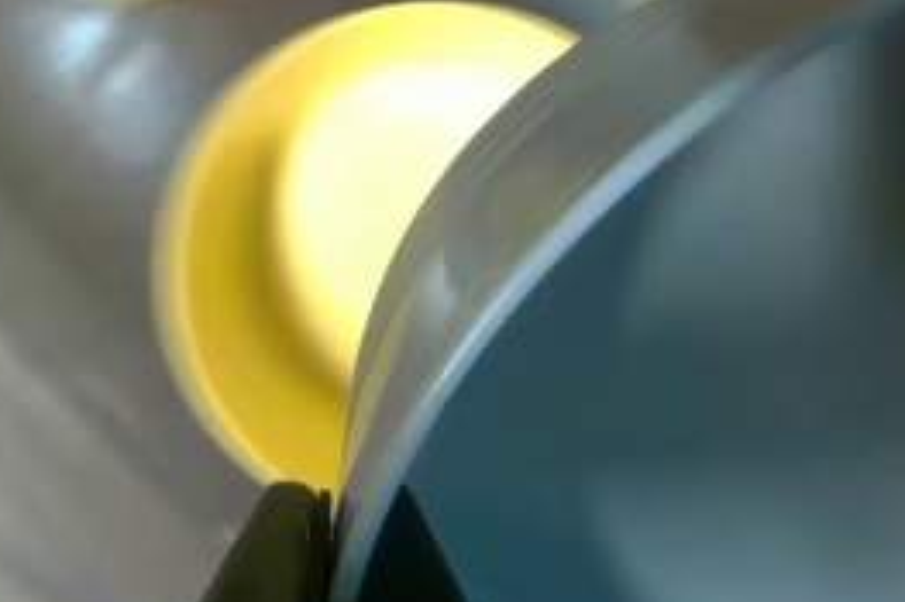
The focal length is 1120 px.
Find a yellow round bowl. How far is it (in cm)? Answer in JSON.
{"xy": [297, 221], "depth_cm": 30.5}
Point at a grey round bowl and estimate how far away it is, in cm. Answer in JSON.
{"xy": [889, 338], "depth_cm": 12.4}
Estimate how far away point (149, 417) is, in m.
0.307
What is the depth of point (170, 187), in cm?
30.6
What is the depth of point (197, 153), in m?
0.281
